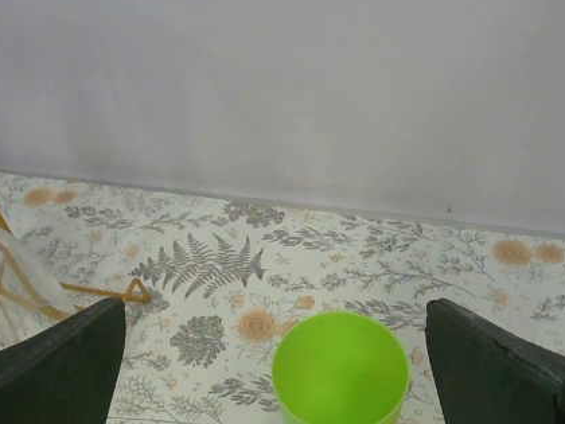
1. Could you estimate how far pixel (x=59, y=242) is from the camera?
65.2 cm
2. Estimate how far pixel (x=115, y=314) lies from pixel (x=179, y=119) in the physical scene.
52.6 cm
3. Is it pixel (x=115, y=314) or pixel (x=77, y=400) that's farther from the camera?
Pixel (x=115, y=314)
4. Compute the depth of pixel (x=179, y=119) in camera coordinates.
64.2 cm
